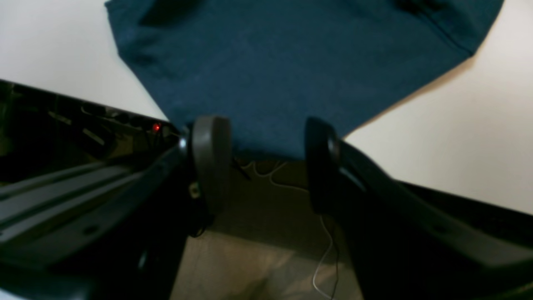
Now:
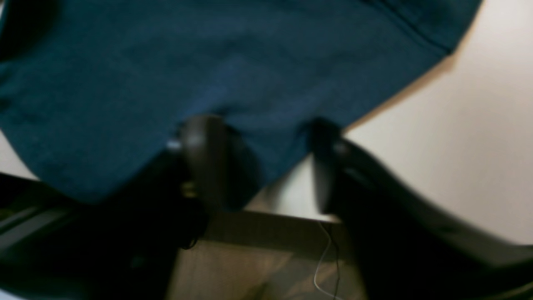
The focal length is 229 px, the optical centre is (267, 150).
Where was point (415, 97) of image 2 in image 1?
[445, 84]
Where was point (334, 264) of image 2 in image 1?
[333, 266]
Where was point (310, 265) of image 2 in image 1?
[310, 265]
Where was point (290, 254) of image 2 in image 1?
[292, 252]
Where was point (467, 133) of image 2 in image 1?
[479, 114]
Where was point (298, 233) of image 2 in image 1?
[302, 233]
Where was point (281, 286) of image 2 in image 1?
[280, 284]
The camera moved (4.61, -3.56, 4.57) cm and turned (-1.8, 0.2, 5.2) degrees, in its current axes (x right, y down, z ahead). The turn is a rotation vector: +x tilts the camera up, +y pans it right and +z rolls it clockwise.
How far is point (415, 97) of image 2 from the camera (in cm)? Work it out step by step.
Same point in image 1: (445, 84)
Lens distortion: small
With the camera's turn undone = (445, 84) rotated by (1.8, -0.2, -5.2) degrees = (439, 60)
Disparity in y = 60 - 97 = -37 px
Pixels from centre = 60 - 150 = -90 px
Depth = (focal length * move down - pixels from centre * move ahead) / disparity = (229 * (-3.56) - (-90) * 4.57) / (-37) = (-815.24 - (-411.3)) / (-37) = -403.94 / (-37) = 10.9 cm
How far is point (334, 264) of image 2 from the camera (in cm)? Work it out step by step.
Same point in image 1: (333, 266)
Lens distortion: small
With the camera's turn undone = (333, 266) rotated by (1.8, -0.2, -5.2) degrees = (341, 251)
Disparity in y = 251 - 264 = -13 px
Pixels from centre = 251 - 150 = 101 px
Depth = (focal length * move down - pixels from centre * move ahead) / disparity = (229 * (-3.56) - 101 * 4.57) / (-13) = (-815.24 - 461.57) / (-13) = -1276.81 / (-13) = 98.2 cm
